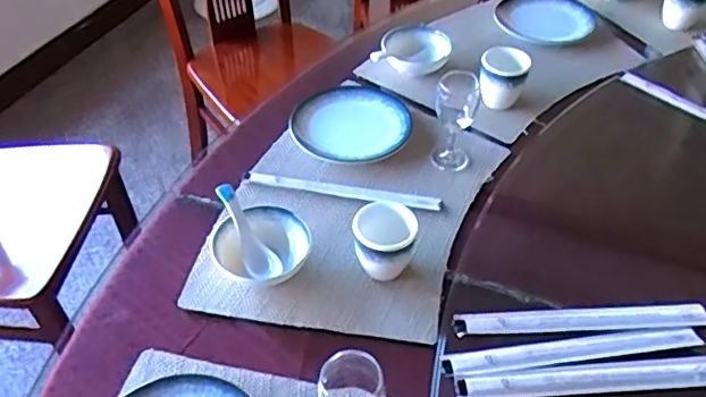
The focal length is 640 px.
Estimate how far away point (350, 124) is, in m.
0.94
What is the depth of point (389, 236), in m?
0.71
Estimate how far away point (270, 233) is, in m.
0.73
